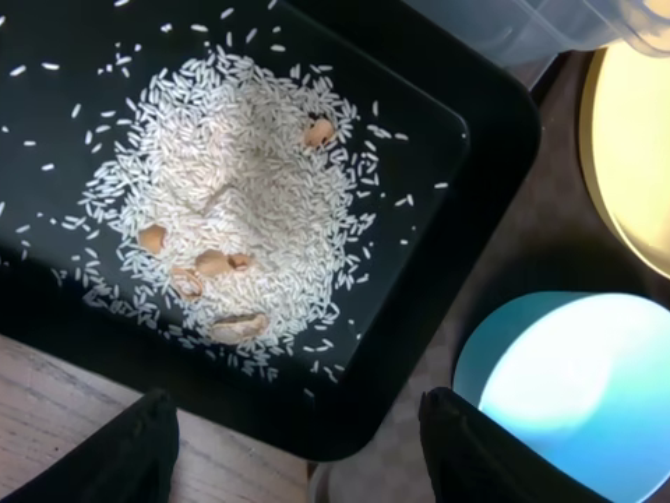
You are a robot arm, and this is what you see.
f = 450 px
Query: Using depth, how far is point (323, 435) from point (164, 438)? Roughly is fine.
Result: 15 centimeters
Query: Next: depth of point (466, 324) minus depth of point (164, 438). Roughly is fine.
Result: 17 centimeters
Query: which one closer to camera, point (559, 259) or point (38, 146)?
Result: Point (38, 146)
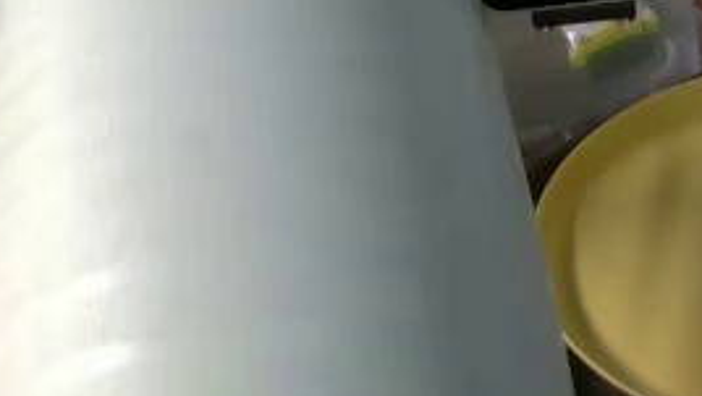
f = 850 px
Query: Using depth, how far is point (127, 48) from point (263, 352)? Roughly is fine.
Result: 3 centimeters
Query: which one closer to camera, point (370, 132) or point (684, 148)?
Result: Point (370, 132)
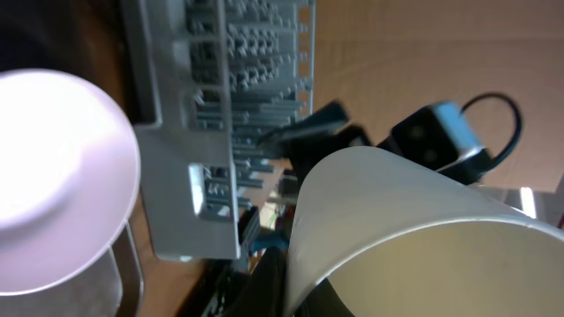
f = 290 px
Query: Using depth, how far is point (308, 84) from point (407, 263)? Roughly is fine.
Result: 65 centimeters
Query: which one closer to camera, point (389, 115) or point (105, 288)?
Result: Point (105, 288)
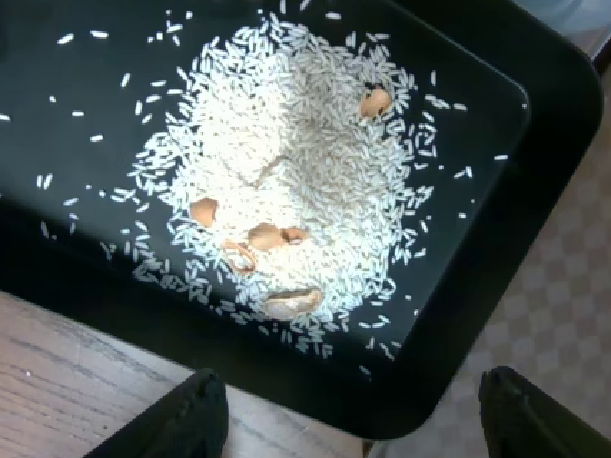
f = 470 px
Query: Using depth, how far is point (467, 128) from point (447, 442)? Roughly is fine.
Result: 17 centimeters
Query: which one closer to camera, point (447, 442) or point (510, 431)?
Result: Point (510, 431)
